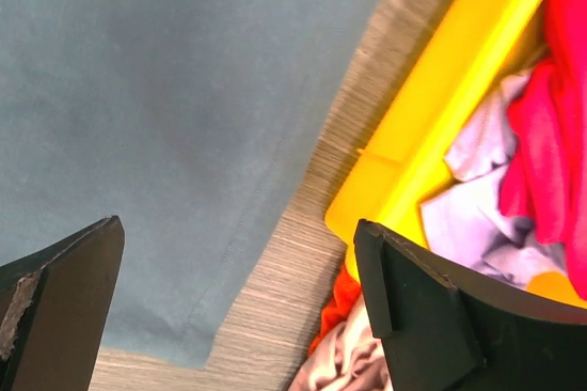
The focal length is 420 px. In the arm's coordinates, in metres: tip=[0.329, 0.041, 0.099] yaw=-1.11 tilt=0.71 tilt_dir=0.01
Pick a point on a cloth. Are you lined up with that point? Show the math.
Cloth: pixel (144, 73)
Spot straight below the gripper: (186, 176)
Error right in the picture ≈ -0.020 m
Error up in the picture ≈ 0.055 m
Picture right, in the arm's axes = (cos(yaw), sin(yaw)) = (cos(-1.11), sin(-1.11)) = (0.445, -0.896)
Picture up, in the arm's axes = (-sin(yaw), cos(yaw)) = (0.896, 0.445)
Move = error right · picture right + error up · picture up = -0.020 · (0.445, -0.896) + 0.055 · (0.896, 0.445) = (0.040, 0.042) m
Target = tip + move = (0.329, 0.041) + (0.040, 0.042) = (0.369, 0.083) m
Distance to move = √(0.040² + 0.042²) = 0.058 m
Lined up (within 0.02 m)? 0.058 ≥ 0.02, so no
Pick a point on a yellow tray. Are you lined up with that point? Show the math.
Yellow tray: pixel (486, 35)
Spot straight below the gripper: (186, 176)
Error right in the picture ≈ 0.137 m
Error up in the picture ≈ 0.073 m
Picture right, in the arm's axes = (cos(yaw), sin(yaw)) = (cos(-1.11), sin(-1.11)) = (0.445, -0.896)
Picture up, in the arm's axes = (-sin(yaw), cos(yaw)) = (0.896, 0.445)
Move = error right · picture right + error up · picture up = 0.137 · (0.445, -0.896) + 0.073 · (0.896, 0.445) = (0.126, -0.090) m
Target = tip + move = (0.329, 0.041) + (0.126, -0.090) = (0.455, -0.049) m
Distance to move = √(0.126² + (-0.090)²) = 0.155 m
Lined up (within 0.02 m)? 0.155 ≥ 0.02, so no
